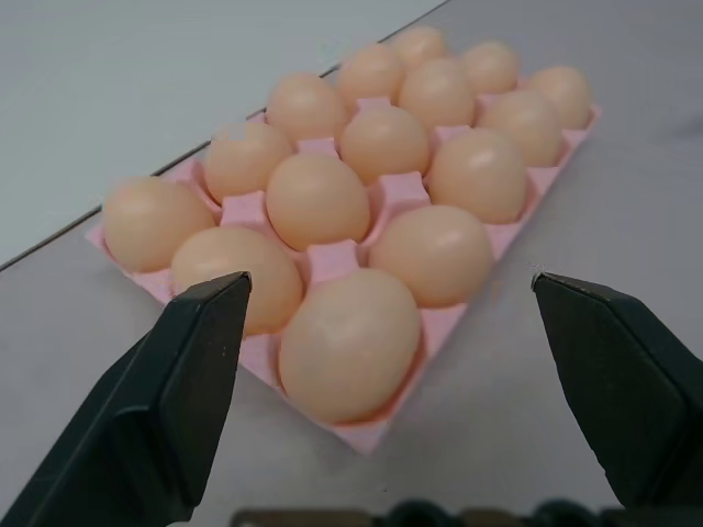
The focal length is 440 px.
**Ranking point column 582, row 337 and point column 298, row 199 by distance from the camera, which comes out farther? Answer in a sentence.**
Point column 298, row 199, it's more distant.

**Need depth of point column 32, row 280 from the camera. Tell me briefly.**
Around 7.2 inches.

**How much is the distance from point column 344, row 329 to point column 415, row 311? Answer in a sentence.**
That's roughly 1.1 inches.

**Which is closer to the camera if you compare point column 415, row 311 and point column 528, row 130? Answer in a sentence.**
That would be point column 415, row 311.

**Less than 3 inches between the lens and point column 194, row 268? (yes/no)**
No

**What's the camera's distance to point column 344, row 329? Answer in a sentence.**
The camera is 4.7 inches from point column 344, row 329.

